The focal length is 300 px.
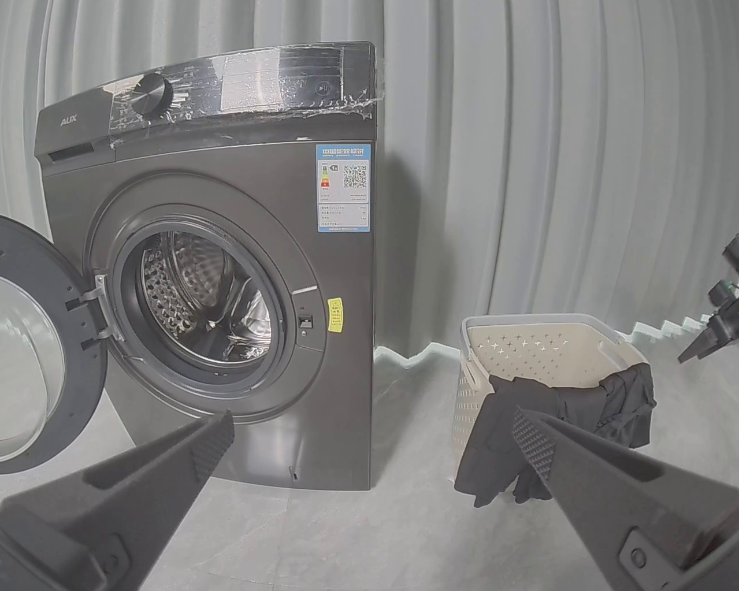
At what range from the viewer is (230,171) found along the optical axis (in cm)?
34.9

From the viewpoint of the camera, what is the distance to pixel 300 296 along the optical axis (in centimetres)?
43.2

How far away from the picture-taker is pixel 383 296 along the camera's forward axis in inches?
41.90

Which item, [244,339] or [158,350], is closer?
[158,350]

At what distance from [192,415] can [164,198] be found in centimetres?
42.3

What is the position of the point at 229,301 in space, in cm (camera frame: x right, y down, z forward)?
(-37.7, 2.1, 76.6)

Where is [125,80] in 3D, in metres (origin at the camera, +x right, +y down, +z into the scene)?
(-0.357, -0.302, 0.289)

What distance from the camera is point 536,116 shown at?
31.01 inches

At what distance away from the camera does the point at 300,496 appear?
63.4cm

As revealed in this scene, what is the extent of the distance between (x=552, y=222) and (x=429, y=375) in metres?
0.715

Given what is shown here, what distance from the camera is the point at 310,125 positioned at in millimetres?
323

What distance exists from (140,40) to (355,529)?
5.060 ft

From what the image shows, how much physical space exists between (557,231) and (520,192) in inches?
8.85

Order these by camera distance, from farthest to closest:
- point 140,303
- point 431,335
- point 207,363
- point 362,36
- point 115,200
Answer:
point 431,335
point 362,36
point 207,363
point 140,303
point 115,200

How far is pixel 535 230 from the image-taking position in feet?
3.059

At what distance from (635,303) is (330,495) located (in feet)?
4.684

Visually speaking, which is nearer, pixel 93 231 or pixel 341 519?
pixel 93 231

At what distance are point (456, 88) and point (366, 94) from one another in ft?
2.347

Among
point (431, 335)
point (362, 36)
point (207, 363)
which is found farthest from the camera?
point (431, 335)

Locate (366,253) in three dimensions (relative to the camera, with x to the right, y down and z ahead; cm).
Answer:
(-0.4, -5.6, 39.7)

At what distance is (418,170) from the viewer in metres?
0.842

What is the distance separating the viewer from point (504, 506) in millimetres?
592
